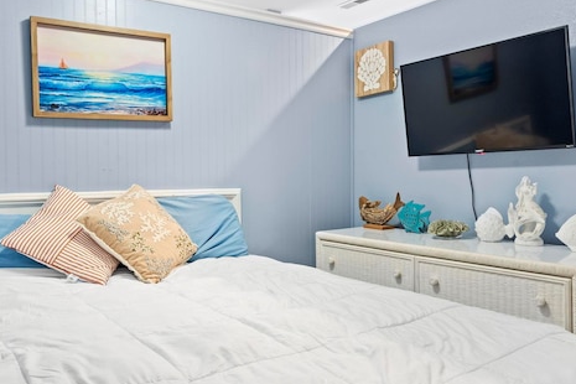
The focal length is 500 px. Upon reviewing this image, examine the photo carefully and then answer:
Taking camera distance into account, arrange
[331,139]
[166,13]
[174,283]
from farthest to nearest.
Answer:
[331,139] → [166,13] → [174,283]

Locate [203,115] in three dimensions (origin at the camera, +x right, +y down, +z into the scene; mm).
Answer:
(-524, -473, 3079)

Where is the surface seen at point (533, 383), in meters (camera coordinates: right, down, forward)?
(0.51, 0.40, 1.07)

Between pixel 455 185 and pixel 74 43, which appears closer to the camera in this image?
pixel 74 43

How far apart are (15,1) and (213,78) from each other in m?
1.15

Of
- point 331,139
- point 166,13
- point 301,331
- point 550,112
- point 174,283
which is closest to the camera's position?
point 301,331

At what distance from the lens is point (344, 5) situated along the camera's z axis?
3.39 meters

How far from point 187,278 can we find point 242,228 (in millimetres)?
1084

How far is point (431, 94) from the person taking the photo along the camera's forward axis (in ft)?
9.95

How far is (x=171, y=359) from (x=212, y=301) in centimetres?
57

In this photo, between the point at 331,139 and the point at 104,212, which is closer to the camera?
the point at 104,212

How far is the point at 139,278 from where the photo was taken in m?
2.17

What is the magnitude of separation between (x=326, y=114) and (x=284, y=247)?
1007mm

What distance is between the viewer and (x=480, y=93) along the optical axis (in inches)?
109

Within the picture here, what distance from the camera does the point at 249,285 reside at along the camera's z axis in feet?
6.47

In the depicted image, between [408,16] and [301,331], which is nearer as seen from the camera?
[301,331]

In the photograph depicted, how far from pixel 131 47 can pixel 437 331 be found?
225 cm

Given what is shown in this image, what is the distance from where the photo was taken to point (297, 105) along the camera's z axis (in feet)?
11.5

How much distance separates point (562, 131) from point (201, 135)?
6.40 ft

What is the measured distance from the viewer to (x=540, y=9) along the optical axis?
2656mm

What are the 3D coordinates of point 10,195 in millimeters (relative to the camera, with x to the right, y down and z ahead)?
(-1374, 15, 2427)

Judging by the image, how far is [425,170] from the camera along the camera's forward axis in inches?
129

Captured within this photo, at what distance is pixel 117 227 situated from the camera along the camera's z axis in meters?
2.23
